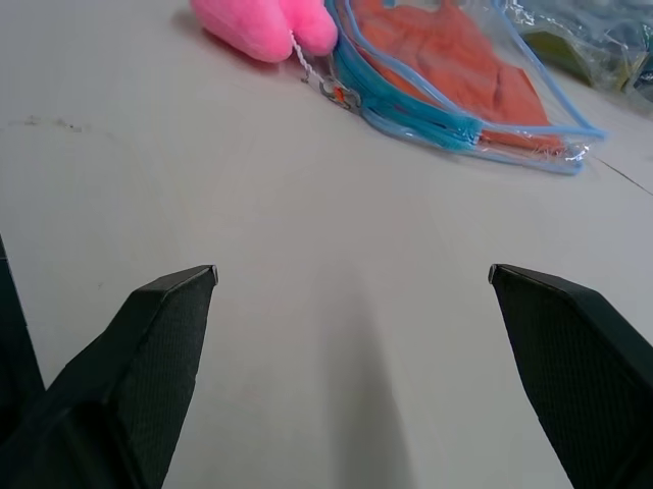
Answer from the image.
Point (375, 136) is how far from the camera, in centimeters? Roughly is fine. 25
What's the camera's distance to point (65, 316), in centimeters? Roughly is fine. 11
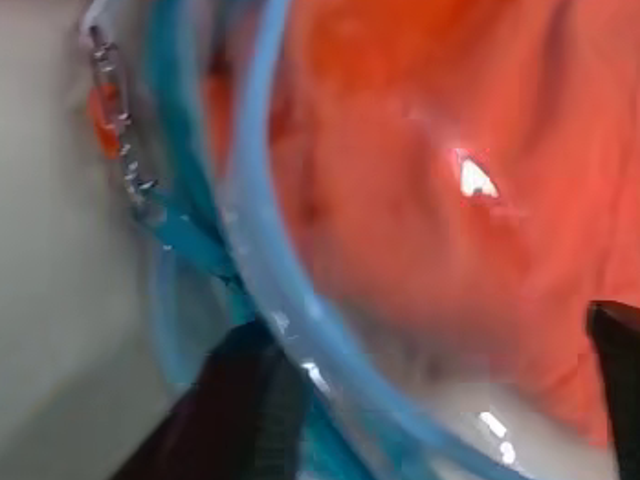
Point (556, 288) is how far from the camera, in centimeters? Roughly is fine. 12
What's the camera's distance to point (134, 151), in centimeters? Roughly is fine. 11
